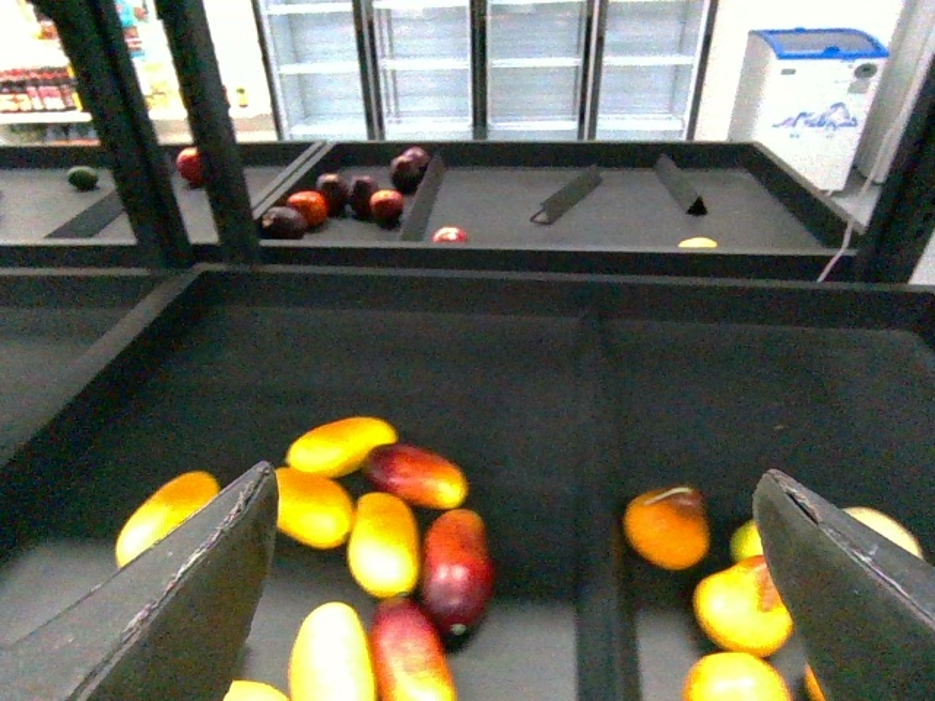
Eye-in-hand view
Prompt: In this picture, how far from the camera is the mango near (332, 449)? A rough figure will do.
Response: 65 centimetres

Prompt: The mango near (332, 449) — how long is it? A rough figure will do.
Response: 12 centimetres

